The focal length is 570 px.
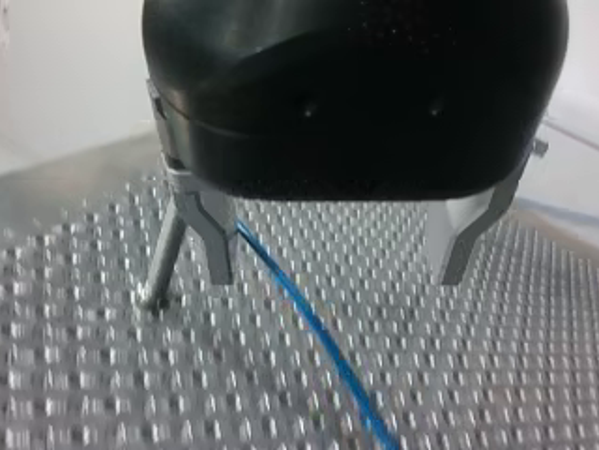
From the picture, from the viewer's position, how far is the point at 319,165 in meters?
0.088

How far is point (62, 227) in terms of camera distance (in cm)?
33.4

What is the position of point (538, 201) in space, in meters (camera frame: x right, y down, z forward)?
(0.456, -0.044, 1.097)

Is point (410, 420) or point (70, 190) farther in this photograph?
point (70, 190)

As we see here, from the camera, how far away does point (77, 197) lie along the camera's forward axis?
36.5 centimetres

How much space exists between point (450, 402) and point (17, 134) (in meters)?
1.606

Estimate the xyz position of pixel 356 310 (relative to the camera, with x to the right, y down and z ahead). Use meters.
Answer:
(0.038, 0.057, 0.376)

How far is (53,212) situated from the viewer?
13.46 inches

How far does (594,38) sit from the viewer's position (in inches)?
41.98

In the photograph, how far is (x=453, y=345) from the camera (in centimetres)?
38.5

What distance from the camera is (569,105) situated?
1109 mm

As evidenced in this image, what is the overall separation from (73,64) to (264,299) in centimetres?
132.6

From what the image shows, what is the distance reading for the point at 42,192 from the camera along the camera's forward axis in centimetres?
35.6

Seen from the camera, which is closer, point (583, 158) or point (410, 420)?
point (410, 420)

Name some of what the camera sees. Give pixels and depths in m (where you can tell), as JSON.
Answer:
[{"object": "perforated table", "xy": [496, 374], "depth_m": 0.375}, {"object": "blue cable", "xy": [311, 325]}, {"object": "upright post", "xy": [165, 257], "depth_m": 0.294}]

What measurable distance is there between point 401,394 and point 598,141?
908 millimetres

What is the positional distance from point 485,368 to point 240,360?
0.175 meters

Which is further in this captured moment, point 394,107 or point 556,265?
point 556,265
